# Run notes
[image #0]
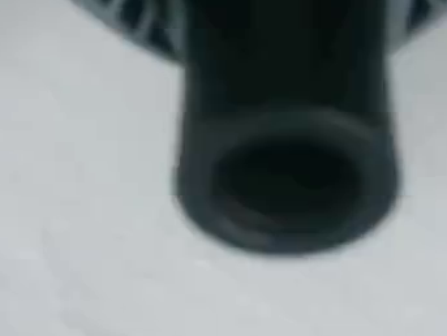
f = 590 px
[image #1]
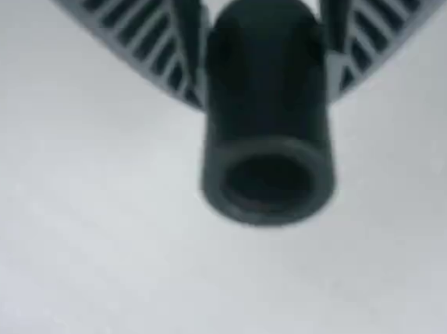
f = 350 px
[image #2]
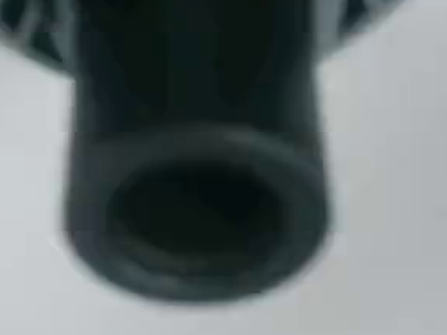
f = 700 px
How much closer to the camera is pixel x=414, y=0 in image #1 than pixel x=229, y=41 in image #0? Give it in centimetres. 2.0
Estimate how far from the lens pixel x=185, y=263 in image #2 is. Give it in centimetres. 6.8
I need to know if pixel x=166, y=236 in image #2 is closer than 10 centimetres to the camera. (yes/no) Yes.
